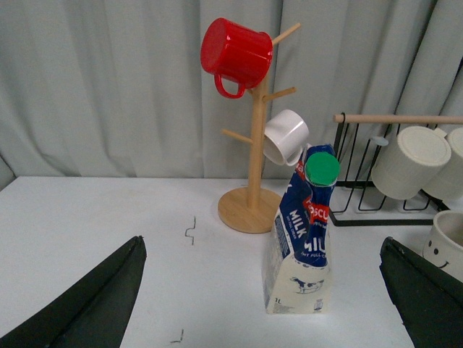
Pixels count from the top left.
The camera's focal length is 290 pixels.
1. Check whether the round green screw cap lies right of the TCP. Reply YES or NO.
YES
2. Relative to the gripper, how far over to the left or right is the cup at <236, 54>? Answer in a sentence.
Relative to the jaws, the side-to-side position of the cup at <236, 54> is 0.2 cm to the left.
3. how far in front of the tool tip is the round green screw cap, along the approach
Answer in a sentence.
In the pointing direction, the distance still to close between the jaws and the round green screw cap is 15.9 cm.
